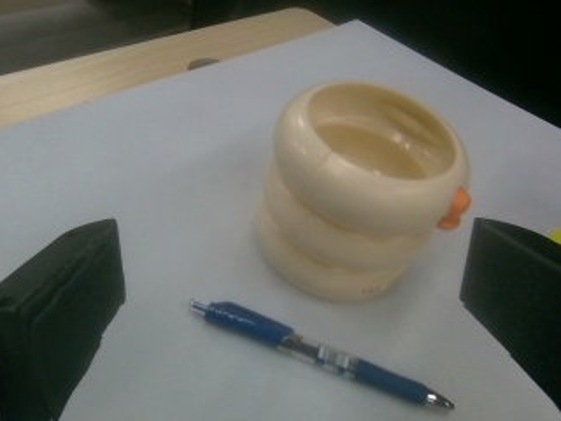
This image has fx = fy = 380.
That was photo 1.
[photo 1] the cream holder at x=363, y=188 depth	170 mm
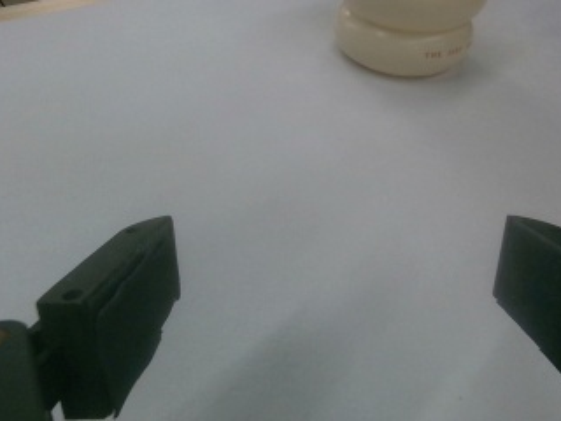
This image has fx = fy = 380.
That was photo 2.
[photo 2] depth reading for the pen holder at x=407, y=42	248 mm
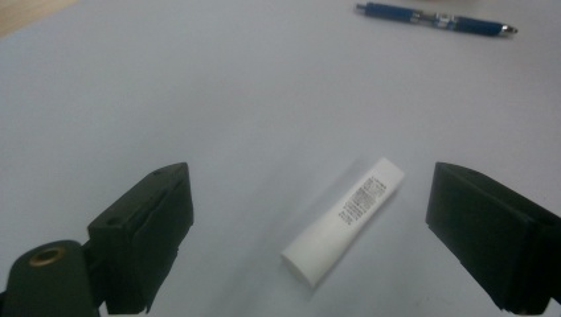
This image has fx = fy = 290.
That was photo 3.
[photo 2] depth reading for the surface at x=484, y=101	254 mm
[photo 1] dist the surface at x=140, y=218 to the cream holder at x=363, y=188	150 mm
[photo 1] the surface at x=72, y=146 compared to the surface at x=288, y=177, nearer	the surface at x=288, y=177
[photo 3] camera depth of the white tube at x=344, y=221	167 mm
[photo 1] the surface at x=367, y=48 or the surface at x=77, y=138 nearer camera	the surface at x=77, y=138
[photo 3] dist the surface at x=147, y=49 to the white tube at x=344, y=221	216 mm
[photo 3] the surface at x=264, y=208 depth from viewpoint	185 mm
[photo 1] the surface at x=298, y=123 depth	186 mm
